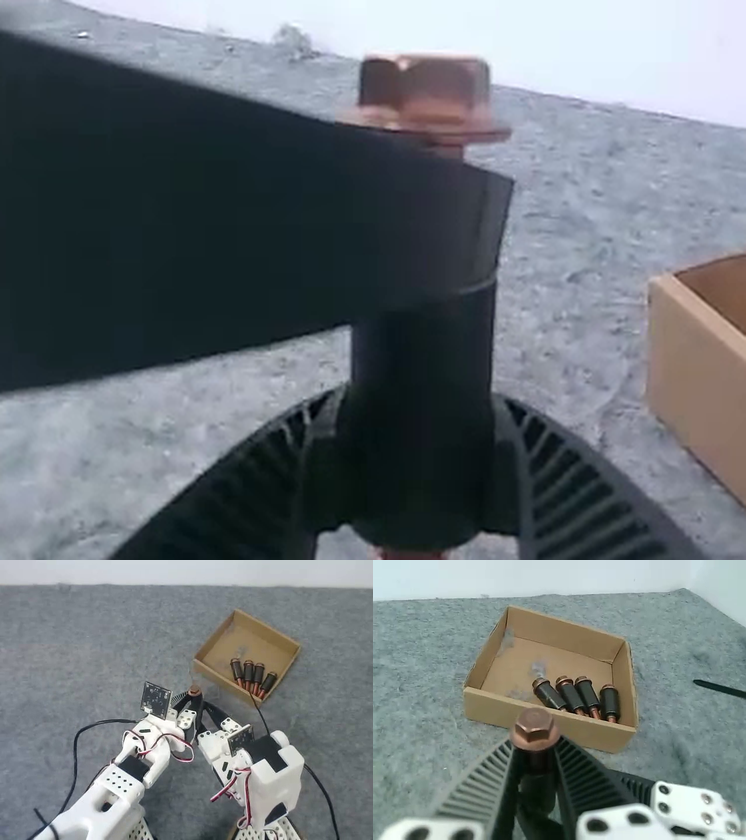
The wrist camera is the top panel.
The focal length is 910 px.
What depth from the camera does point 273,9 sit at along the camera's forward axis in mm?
545

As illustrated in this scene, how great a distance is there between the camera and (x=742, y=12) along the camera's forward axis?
1.403 ft

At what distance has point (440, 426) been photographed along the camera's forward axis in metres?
0.117

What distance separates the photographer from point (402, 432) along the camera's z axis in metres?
0.118

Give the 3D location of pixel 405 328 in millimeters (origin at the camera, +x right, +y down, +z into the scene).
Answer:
(4, 6, 114)

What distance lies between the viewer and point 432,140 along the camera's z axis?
0.109m

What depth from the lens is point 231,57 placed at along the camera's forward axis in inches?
21.69

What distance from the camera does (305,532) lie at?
0.107 m

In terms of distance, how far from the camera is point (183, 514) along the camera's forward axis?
101 mm

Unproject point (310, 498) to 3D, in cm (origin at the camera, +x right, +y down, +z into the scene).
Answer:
(-0.7, 2.6, 11.3)

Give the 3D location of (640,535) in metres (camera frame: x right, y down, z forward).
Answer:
(0.029, 0.027, 0.097)

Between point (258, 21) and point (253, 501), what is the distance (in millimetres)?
489

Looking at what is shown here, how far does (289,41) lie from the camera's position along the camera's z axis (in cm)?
55.1

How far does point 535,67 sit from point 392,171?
1.392ft
